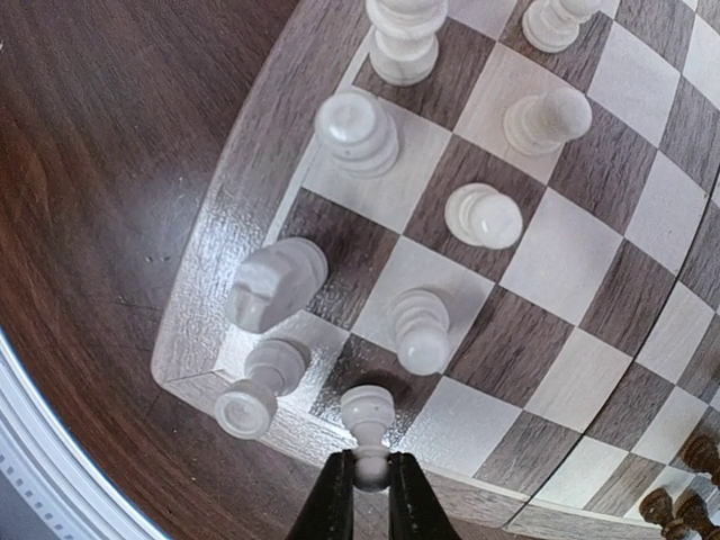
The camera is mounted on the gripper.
- 6 cm — is the cream pawn at 368,419 closer than that to the camera? Write 1 for yes and 0 for no.
- 0
- 5.7 cm — is the board at 214,259 closer than that to the camera? Write 1 for yes and 0 for no.
- 0
- 10 cm — is the spot at pixel 237,299 closer than that to the camera? Write 1 for yes and 0 for no.
- 1
- 20 cm — is the spot at pixel 299,324 closer than that to the camera? Write 1 for yes and 0 for no.
- 1
- 14 cm — is the spot at pixel 429,203 closer than that to the camera? Write 1 for yes and 0 for no.
- 1
